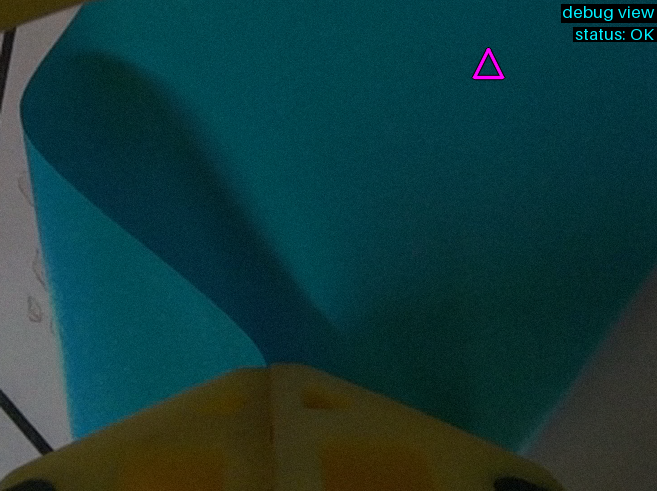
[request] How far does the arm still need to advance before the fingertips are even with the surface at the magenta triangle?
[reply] 10 millimetres
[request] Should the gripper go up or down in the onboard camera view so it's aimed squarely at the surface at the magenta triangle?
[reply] up
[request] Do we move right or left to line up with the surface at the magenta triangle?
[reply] right
